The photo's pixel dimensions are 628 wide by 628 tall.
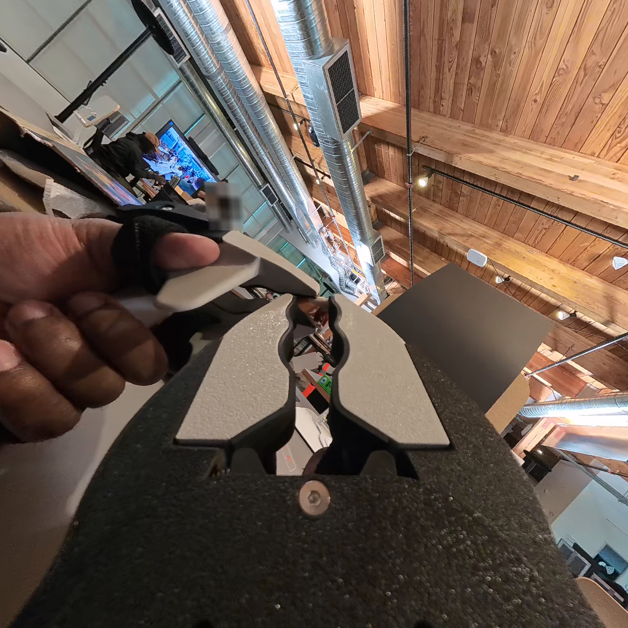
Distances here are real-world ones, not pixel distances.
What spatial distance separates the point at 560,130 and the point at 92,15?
21.378 feet

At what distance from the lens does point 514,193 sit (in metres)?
2.783

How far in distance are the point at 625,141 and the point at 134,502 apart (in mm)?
3155

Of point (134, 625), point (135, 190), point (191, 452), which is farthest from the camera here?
point (135, 190)

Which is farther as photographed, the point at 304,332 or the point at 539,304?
the point at 539,304

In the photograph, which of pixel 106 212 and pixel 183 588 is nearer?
pixel 183 588

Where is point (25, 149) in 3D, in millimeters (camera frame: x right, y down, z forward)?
(-392, -224, 358)

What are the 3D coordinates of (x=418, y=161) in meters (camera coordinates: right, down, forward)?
(1.339, -1.951, 3.376)

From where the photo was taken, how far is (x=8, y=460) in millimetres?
133

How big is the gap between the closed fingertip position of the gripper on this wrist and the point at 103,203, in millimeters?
493

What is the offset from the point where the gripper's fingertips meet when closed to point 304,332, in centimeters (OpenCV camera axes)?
(-0.5, 1.9, 0.4)

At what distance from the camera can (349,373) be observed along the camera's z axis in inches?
3.26

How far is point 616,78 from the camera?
66.20 inches

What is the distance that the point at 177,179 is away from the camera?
267.1 cm

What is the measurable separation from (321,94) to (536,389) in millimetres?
5920

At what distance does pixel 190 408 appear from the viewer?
0.232 ft

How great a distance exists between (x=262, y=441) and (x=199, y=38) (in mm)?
5624

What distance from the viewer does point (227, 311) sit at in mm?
161

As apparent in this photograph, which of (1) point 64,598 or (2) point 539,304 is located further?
(2) point 539,304

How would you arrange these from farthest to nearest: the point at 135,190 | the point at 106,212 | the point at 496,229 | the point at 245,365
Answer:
the point at 135,190, the point at 496,229, the point at 106,212, the point at 245,365

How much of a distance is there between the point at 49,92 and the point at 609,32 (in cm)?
634.6

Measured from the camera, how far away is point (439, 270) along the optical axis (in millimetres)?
722

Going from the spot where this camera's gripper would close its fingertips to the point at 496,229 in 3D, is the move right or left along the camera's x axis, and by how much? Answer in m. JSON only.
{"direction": "right", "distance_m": 2.321}

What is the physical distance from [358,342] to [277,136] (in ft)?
18.301

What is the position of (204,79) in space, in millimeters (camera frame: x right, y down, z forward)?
(-1972, -4236, 4762)

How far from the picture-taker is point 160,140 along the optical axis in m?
4.987

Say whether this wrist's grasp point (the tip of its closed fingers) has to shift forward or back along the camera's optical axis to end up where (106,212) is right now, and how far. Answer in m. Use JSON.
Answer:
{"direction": "forward", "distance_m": 0.284}
